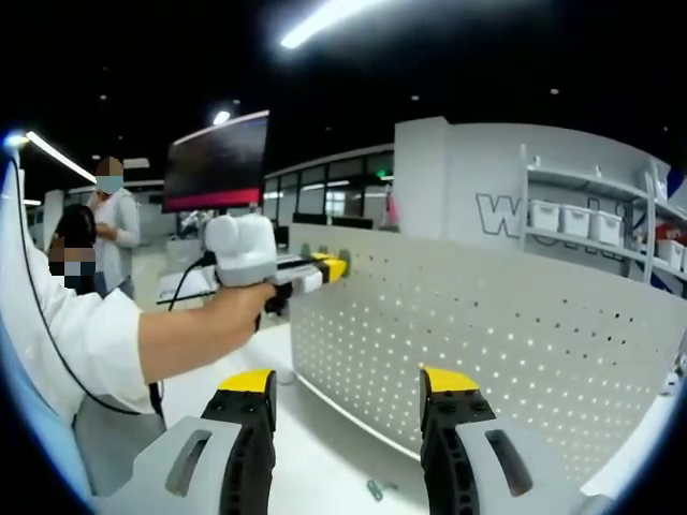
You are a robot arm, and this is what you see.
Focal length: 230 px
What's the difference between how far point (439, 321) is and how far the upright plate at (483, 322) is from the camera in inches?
1.6 inches
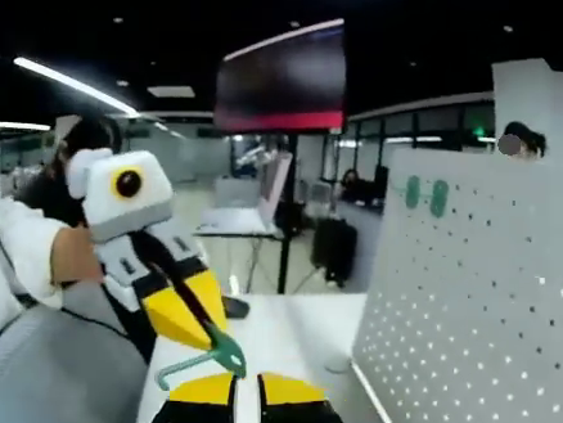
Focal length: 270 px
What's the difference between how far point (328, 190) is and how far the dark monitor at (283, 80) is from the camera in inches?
162.2 inches
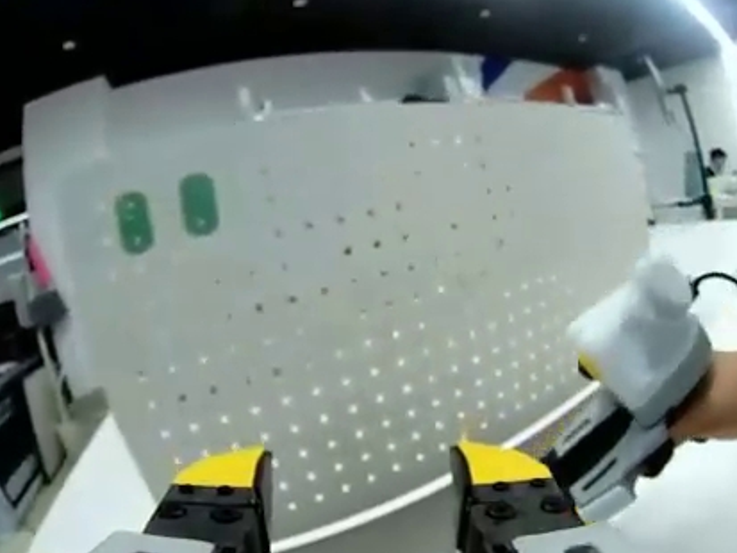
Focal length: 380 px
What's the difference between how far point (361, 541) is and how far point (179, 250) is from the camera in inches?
1.5 inches
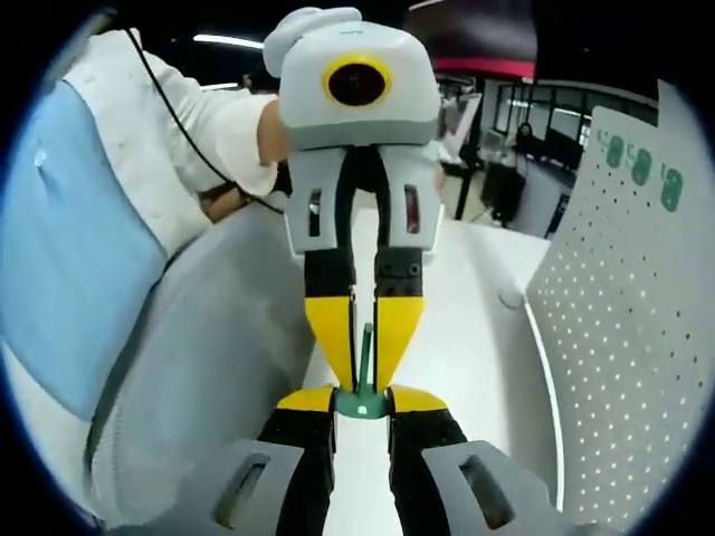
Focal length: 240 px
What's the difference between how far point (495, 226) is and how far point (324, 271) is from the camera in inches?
81.6 inches
